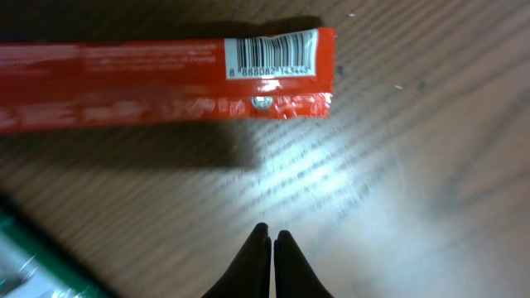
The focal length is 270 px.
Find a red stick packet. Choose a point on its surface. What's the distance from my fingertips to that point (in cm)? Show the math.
Where the fingertips would meet: pixel (264, 244), depth ≈ 9.5 cm
Red stick packet: pixel (131, 83), depth ≈ 8.7 cm
Forward = object depth - fingertip depth = 8.7 - 9.5 = -0.8 cm
Right of the fingertips ≈ -4.3 cm
Down from the fingertips ≈ -5.5 cm
Straight-line distance = √(forward² + right² + down²) = √((-0.8)² + (-4.3)² + (-5.5)²) = 7.0 cm
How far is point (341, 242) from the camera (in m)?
0.145
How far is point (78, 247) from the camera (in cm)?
12.0
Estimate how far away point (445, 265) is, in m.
0.167
